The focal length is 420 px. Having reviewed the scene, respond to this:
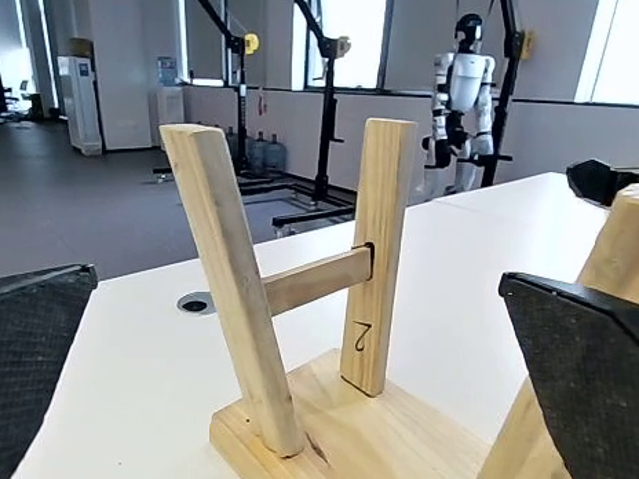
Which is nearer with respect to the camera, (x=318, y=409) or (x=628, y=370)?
(x=628, y=370)

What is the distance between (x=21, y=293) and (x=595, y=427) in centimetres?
10.0

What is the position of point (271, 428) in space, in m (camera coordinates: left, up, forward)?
(0.030, -0.118, 0.259)

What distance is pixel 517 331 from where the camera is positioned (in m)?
0.09

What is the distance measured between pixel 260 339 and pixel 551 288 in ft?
0.57

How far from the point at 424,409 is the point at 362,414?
0.164 ft

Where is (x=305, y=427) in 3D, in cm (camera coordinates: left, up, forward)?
(1.0, -13.3, 29.3)

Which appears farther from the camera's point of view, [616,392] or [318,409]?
[318,409]

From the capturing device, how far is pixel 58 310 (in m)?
0.08

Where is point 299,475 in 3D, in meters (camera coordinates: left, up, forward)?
(0.012, -0.146, 0.256)

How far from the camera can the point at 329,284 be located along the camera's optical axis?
275mm

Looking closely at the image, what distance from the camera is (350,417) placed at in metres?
0.31

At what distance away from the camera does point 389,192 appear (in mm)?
277

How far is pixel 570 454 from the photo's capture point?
0.246 feet

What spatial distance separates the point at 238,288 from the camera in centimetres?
21.3

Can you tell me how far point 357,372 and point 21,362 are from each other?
0.949ft

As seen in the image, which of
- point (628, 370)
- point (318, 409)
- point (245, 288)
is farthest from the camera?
point (318, 409)

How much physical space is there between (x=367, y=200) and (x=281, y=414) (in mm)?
149

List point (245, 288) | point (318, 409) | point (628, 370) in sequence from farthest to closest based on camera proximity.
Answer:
1. point (318, 409)
2. point (245, 288)
3. point (628, 370)

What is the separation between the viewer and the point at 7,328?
0.227ft

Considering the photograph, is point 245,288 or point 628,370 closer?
point 628,370

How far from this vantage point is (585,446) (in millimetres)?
72

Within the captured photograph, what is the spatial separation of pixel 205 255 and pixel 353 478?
166mm
